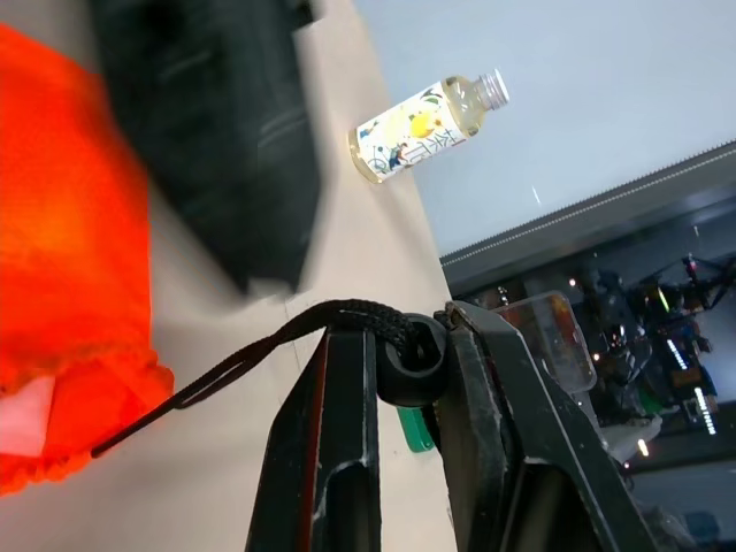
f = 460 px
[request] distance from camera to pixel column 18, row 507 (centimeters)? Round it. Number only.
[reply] 15
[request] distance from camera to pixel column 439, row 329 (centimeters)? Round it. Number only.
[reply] 9
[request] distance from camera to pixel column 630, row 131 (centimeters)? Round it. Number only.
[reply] 70
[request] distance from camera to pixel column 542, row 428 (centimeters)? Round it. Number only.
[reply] 6
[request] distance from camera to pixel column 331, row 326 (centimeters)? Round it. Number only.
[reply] 9
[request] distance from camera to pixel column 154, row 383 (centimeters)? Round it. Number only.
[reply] 19
